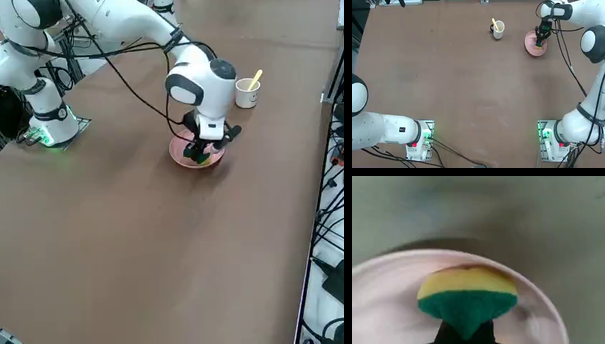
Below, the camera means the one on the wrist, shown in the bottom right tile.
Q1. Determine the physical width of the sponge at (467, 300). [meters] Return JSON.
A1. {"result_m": 0.053}

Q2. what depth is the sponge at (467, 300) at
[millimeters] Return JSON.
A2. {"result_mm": 132}

